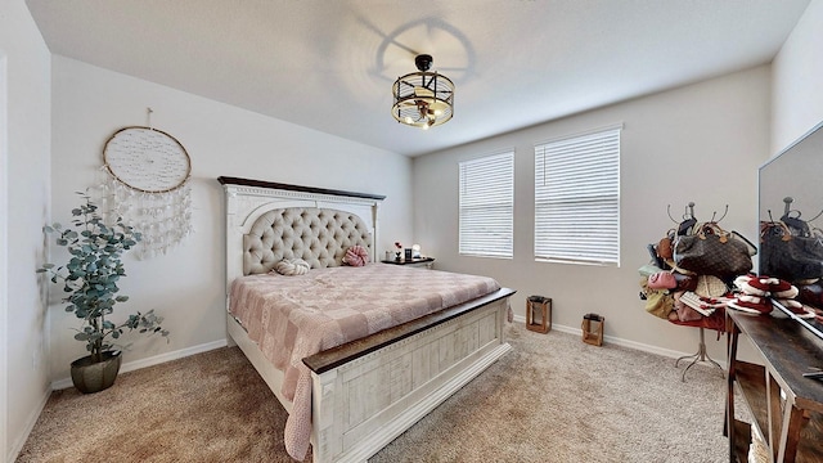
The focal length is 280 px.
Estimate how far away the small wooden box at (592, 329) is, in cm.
297.1
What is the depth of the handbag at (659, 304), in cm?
218.2
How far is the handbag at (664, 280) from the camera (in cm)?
216.2
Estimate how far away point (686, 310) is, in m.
2.088
